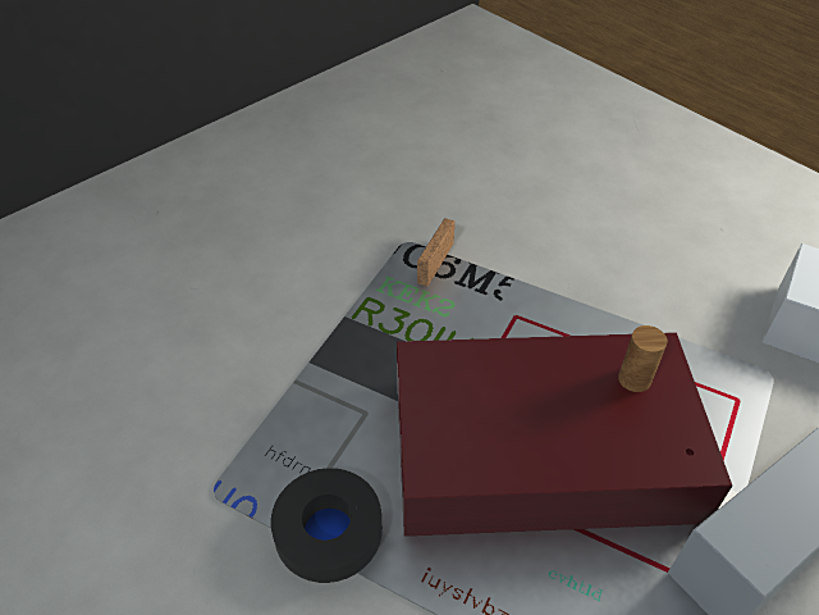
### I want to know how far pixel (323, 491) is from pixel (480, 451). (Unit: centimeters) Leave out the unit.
10.8

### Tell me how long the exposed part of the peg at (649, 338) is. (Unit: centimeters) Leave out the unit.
4.4

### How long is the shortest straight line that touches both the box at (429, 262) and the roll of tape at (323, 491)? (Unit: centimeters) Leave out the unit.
19.9

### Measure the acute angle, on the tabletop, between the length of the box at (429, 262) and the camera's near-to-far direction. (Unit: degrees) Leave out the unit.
24

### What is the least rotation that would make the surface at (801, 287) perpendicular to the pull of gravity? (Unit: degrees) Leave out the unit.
0

